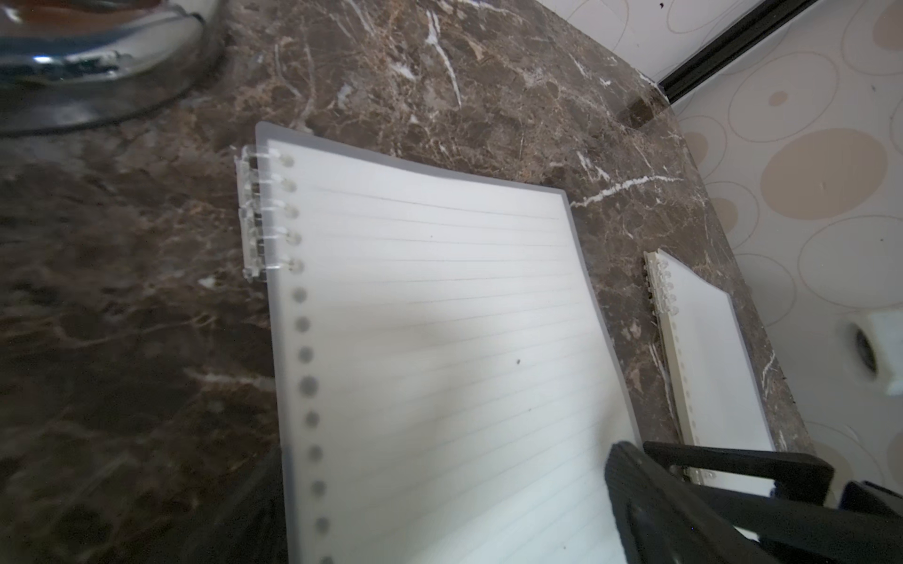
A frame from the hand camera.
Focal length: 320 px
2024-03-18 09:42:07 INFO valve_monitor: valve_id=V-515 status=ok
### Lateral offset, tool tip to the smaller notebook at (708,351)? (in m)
0.223 m right.

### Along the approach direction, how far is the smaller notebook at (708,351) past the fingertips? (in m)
Roughly 0.152 m.

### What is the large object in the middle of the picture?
It is a notebook with lined white pages.

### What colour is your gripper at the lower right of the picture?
Black.

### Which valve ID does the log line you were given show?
V-515.

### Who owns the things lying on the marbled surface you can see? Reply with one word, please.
Unknown.

